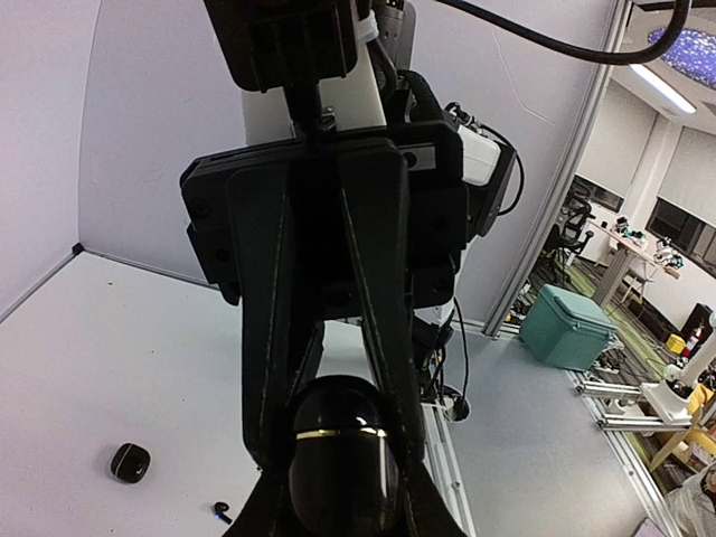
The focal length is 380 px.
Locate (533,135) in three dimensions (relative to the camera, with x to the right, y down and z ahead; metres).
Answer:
(0.397, -0.269, 0.719)

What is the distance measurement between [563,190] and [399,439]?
2.871 ft

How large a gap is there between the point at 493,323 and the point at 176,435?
0.77 meters

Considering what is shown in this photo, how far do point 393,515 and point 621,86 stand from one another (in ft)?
19.17

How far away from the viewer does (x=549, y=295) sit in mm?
870

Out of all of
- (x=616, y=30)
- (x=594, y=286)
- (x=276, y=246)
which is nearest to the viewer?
(x=276, y=246)

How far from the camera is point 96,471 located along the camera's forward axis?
1.169 ft

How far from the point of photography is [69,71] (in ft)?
1.74

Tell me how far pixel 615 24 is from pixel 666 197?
5.69 m

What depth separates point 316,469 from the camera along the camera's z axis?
60mm

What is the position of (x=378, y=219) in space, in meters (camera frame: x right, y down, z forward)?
(0.008, -0.011, 0.096)

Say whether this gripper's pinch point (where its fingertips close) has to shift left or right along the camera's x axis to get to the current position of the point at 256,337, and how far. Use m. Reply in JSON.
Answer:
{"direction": "left", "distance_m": 0.019}

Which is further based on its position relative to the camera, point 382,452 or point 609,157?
point 609,157

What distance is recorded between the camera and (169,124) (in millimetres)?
667

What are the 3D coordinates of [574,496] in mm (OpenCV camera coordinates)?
(402, 415, 502)

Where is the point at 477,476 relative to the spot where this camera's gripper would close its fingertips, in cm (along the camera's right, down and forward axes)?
(20.8, 29.0, 42.6)

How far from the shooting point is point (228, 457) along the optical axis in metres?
0.45

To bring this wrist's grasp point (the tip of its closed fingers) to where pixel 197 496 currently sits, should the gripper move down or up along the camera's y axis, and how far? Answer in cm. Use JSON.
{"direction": "down", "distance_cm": 23.8}

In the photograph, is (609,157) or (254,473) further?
(609,157)

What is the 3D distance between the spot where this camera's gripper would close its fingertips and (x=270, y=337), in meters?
0.04

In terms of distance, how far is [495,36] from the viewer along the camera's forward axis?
24.46 inches

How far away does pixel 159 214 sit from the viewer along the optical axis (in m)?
0.75

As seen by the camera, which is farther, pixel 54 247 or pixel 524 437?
pixel 54 247

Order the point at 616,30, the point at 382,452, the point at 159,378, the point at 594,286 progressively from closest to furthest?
the point at 382,452, the point at 159,378, the point at 616,30, the point at 594,286

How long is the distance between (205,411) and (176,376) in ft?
0.27

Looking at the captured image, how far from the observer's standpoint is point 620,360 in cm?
284.8

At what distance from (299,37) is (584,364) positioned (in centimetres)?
107.5
